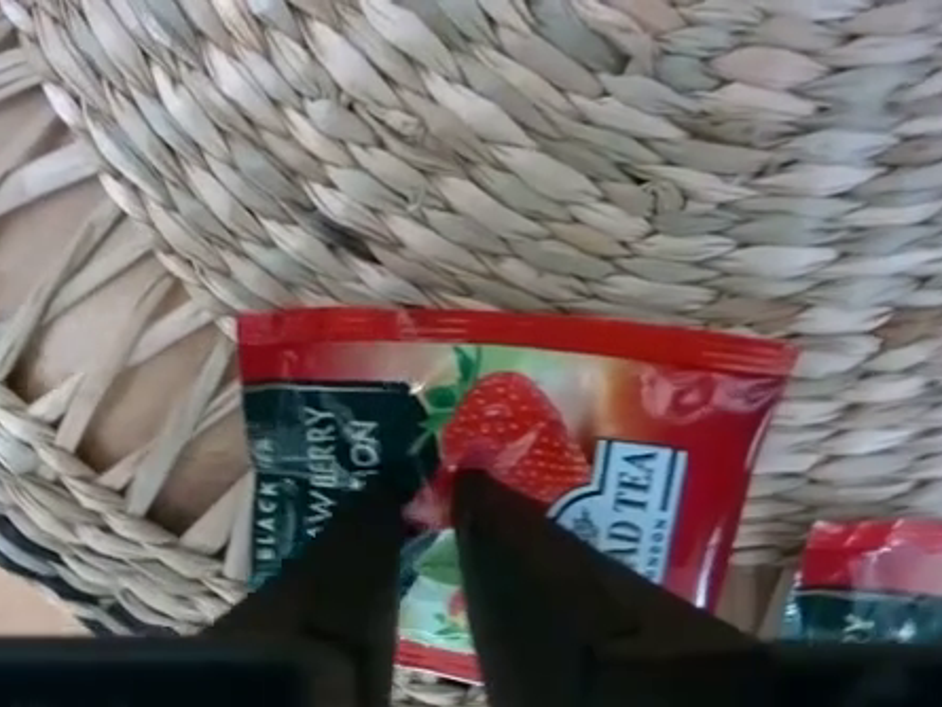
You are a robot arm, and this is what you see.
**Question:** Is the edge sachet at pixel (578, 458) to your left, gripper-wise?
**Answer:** no

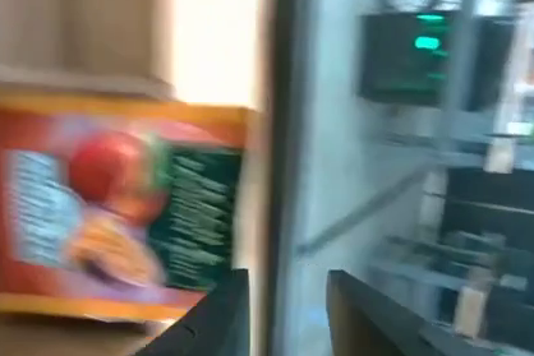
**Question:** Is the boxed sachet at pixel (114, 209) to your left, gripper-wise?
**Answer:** yes

